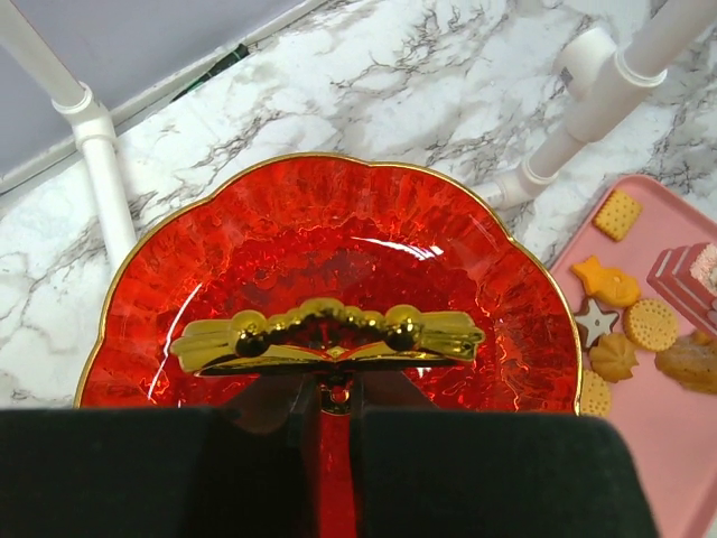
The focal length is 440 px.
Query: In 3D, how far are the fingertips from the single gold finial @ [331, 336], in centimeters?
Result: Roughly 5.4 centimeters
